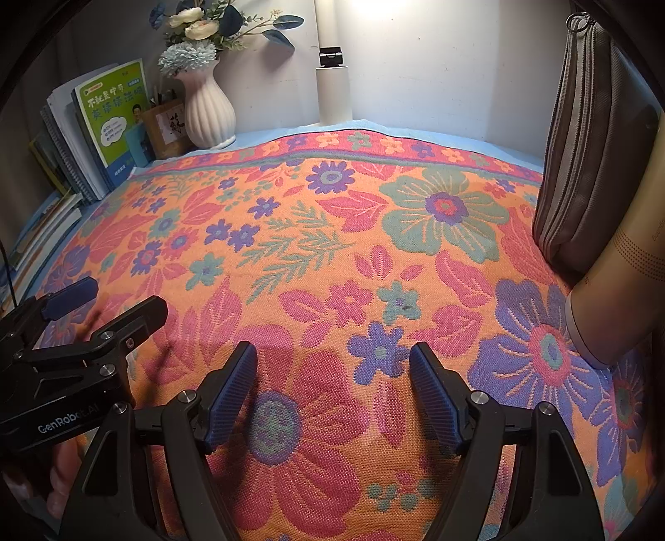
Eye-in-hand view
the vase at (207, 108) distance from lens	31.8 centimeters
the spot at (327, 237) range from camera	18.9 centimeters
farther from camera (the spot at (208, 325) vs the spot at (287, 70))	The spot at (287, 70)
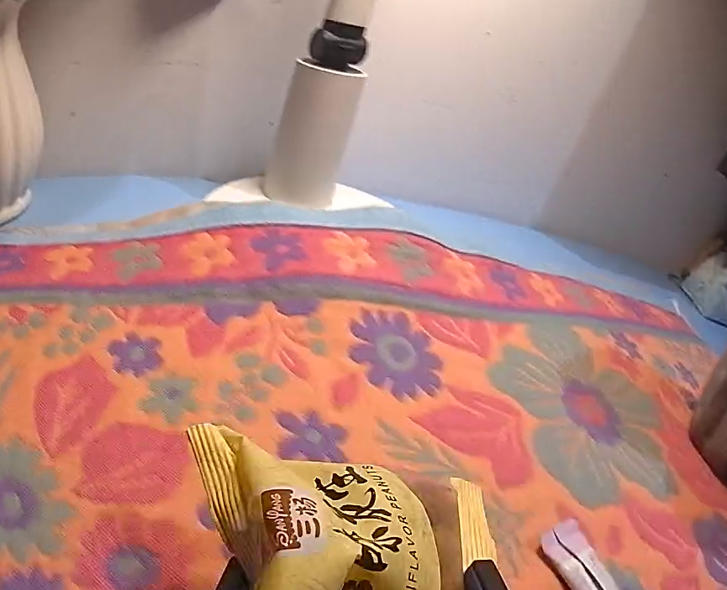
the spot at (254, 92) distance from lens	37.7 centimeters
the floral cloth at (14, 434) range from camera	15.6 centimeters
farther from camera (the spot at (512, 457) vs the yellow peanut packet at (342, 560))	The spot at (512, 457)
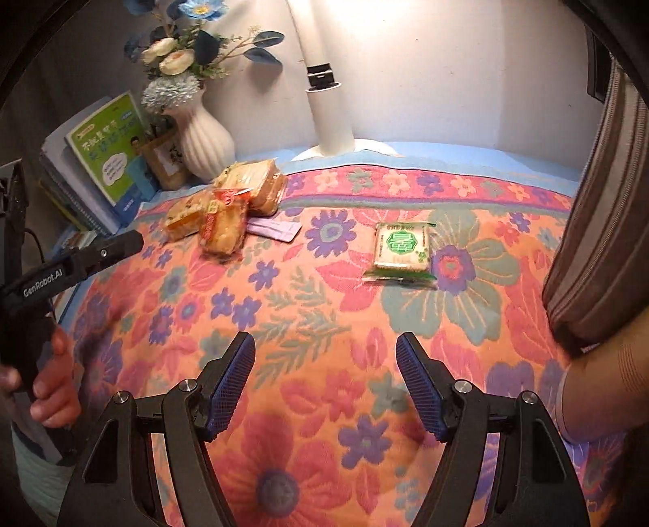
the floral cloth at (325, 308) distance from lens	19.0 centimeters
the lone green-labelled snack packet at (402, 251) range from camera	18.5 centimeters
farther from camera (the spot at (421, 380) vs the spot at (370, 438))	The spot at (370, 438)
